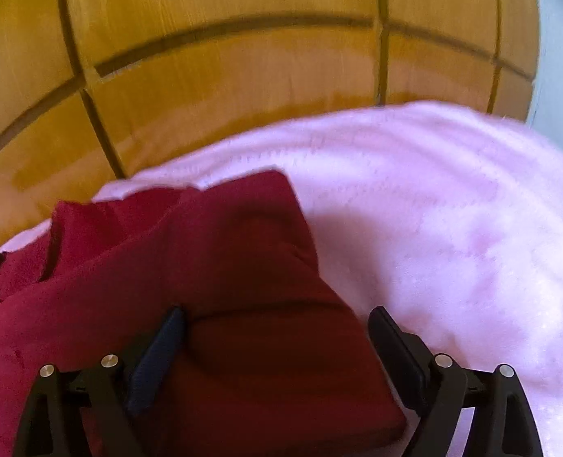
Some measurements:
i need the depth for pixel [219, 64]
(in meters) Tell me briefly.
Approximately 0.242 metres.
How far away from the viewer does pixel [430, 327] sit? (in meters) Tell me briefly.
Its depth is about 0.115 metres.
What distance separates pixel [195, 267] from the camera? (in meters) Tell me briefly.
I'd say 0.112 metres.
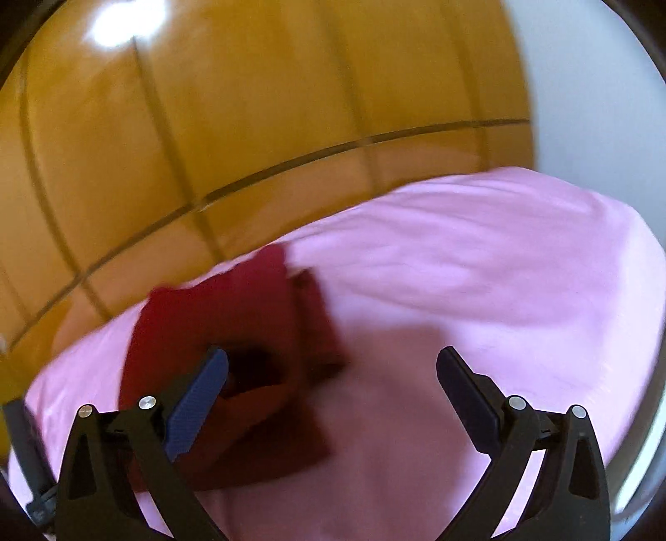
i need the depth for pixel [214, 204]
(in meters) Tell me briefly.
Approximately 0.487 metres.
How far away from the viewer does pixel [349, 466] sit? (in meters) Tell me briefly.
Its depth is about 0.153 metres.
What distance separates pixel [470, 186] from the camera? (in meters) Tell me briefly.
I'd say 0.498 metres.
